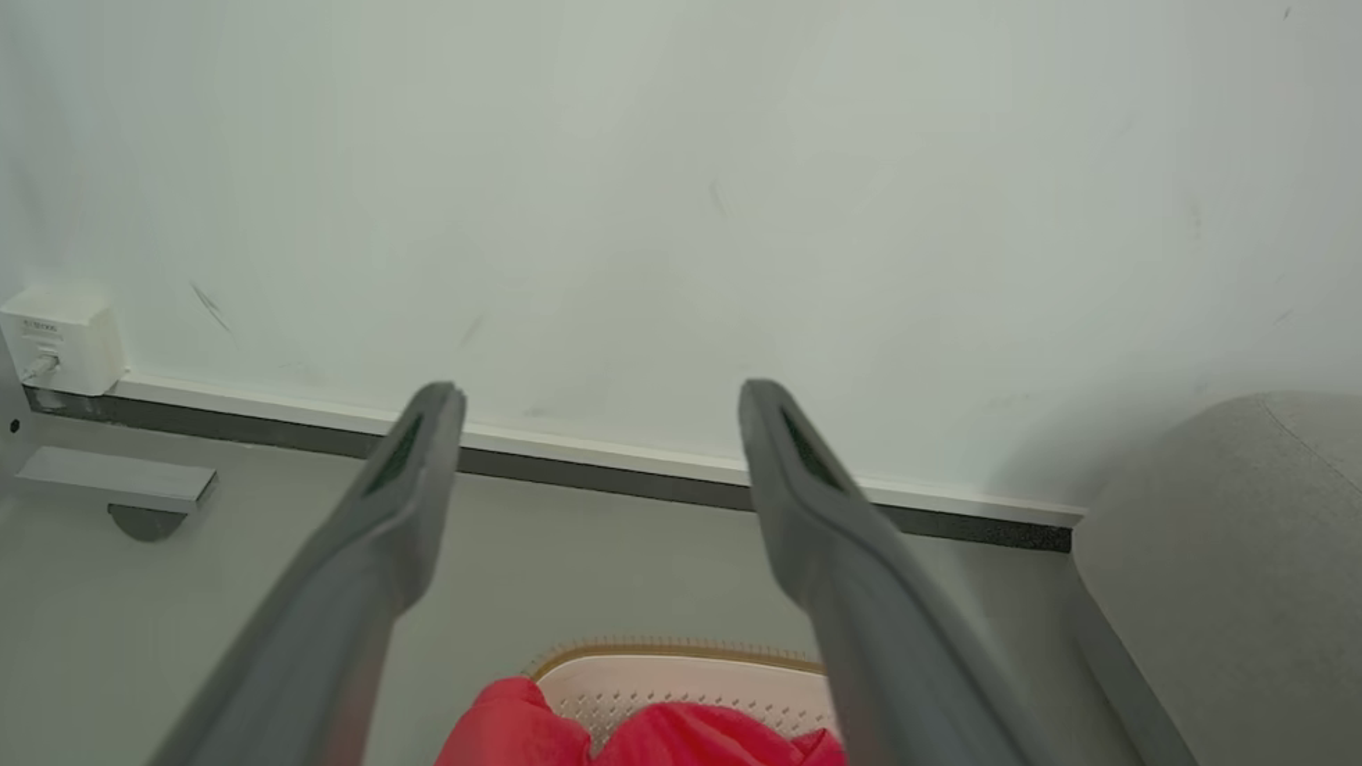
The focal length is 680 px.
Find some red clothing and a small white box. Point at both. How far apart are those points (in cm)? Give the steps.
Red clothing: pixel (690, 759), depth ~ 45.7 cm
Small white box: pixel (61, 333), depth ~ 64.6 cm
Difference in the image plane ~ 65.2 cm
Depth difference = 64.6 - 45.7 = 18.9 cm
Distance = sqrt(difference in the image plane**2 + depth difference**2) = sqrt(65.2**2 + 18.9**2) = 67.9 cm
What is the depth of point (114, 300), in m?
0.678
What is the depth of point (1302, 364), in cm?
66.7
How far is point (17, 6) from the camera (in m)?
0.533
